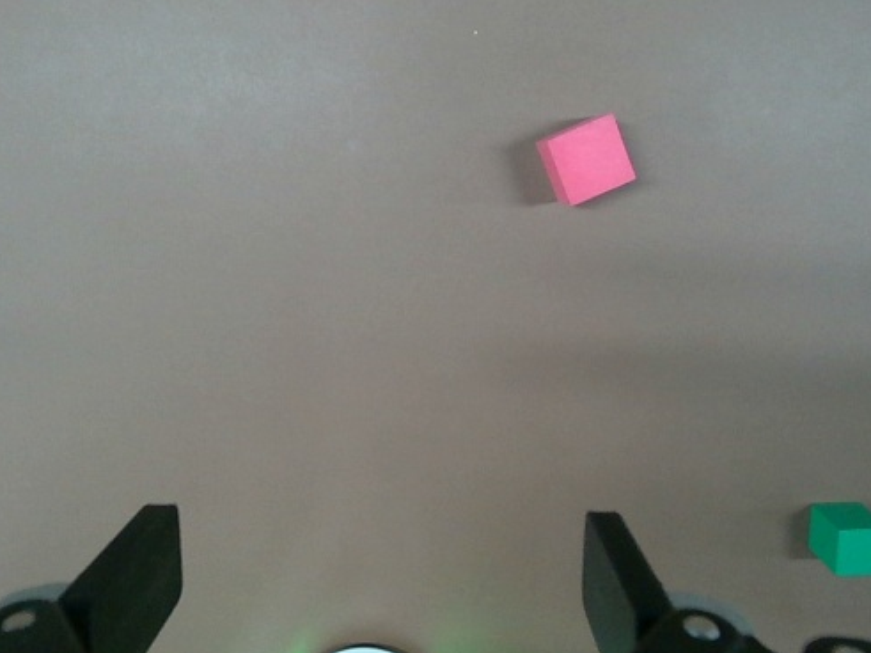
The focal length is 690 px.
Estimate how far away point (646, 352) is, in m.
0.672
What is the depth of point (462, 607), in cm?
73.2
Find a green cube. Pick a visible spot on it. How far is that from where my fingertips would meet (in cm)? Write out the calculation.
Where the fingertips would meet: pixel (382, 549), depth ≈ 16.4 cm
Green cube: pixel (848, 538), depth ≈ 65.2 cm
Ahead = object depth - fingertip depth = 65.2 - 16.4 = 48.8 cm
Right of the fingertips ≈ 41.5 cm
Down from the fingertips ≈ 17.6 cm
Distance = √(ahead² + right² + down²) = √(48.8² + 41.5² + 17.6²) = 66.4 cm
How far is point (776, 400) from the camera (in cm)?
67.8
